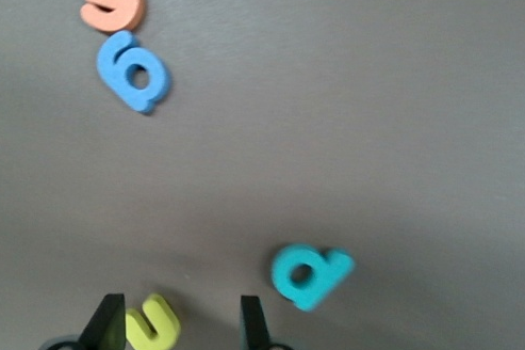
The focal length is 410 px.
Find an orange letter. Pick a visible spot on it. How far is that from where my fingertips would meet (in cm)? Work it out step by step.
Where the fingertips would meet: pixel (184, 319), depth ≈ 16.4 cm
Orange letter: pixel (114, 0), depth ≈ 17.8 cm
Forward = object depth - fingertip depth = 17.8 - 16.4 = 1.4 cm
Right of the fingertips ≈ -3.1 cm
Down from the fingertips ≈ -13.3 cm
Total distance = √(forward² + right² + down²) = √(1.4² + (-3.1)² + (-13.3)²) = 13.7 cm
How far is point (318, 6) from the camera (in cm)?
17.6
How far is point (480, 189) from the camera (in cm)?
17.3
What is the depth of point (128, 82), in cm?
18.1
